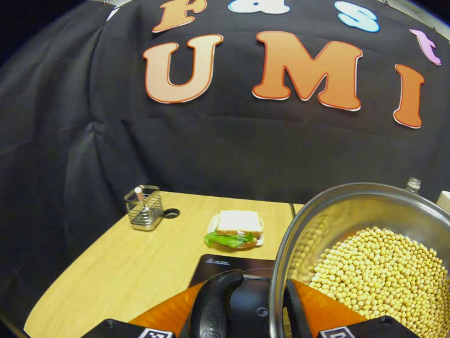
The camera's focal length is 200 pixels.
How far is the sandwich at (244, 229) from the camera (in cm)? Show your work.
Actual span ≈ 11.3 cm
Edge pixels: (215, 228), (262, 231)
Apparent span = √((262 - 215)² + (231 - 228)²) = 47 px
Distance = focal length × actual span / apparent span = 200 × 11.3 / 47 = 48.1 cm
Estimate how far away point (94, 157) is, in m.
0.619
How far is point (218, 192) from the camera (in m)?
0.751
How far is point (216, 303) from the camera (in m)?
0.102
